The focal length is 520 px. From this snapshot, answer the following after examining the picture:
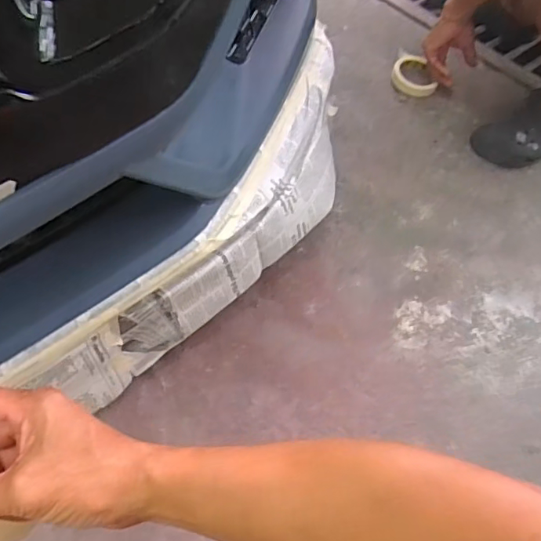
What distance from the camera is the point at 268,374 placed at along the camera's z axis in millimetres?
718

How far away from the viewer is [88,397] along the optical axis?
2.017 ft

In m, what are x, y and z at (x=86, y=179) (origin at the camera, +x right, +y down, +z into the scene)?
(-0.143, -0.070, 0.403)

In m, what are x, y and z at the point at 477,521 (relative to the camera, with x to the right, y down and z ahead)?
(0.099, 0.120, 0.248)

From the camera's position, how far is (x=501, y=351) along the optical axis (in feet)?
2.441

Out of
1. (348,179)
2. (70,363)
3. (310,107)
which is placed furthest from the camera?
(348,179)

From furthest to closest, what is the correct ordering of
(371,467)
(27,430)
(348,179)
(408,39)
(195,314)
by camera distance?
(408,39) → (348,179) → (195,314) → (27,430) → (371,467)

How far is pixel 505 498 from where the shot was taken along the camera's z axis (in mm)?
254

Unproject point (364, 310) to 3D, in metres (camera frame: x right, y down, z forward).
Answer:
(0.139, 0.060, 0.770)

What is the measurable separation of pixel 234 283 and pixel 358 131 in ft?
1.489

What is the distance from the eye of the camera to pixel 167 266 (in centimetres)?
56.1

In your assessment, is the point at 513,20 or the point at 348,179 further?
the point at 513,20

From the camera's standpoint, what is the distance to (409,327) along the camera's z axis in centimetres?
75.6

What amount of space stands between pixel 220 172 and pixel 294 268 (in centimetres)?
26.4

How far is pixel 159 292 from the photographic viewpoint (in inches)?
22.81

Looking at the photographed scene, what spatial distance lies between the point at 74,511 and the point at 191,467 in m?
0.069

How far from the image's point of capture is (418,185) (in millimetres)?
902

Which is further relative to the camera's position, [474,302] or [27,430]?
[474,302]

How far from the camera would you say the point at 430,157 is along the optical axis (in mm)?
941

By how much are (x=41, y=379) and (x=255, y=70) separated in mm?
442

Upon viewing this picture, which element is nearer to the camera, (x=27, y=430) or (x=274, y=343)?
(x=27, y=430)

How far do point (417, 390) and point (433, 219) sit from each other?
0.294m

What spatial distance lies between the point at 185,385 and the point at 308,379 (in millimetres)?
168
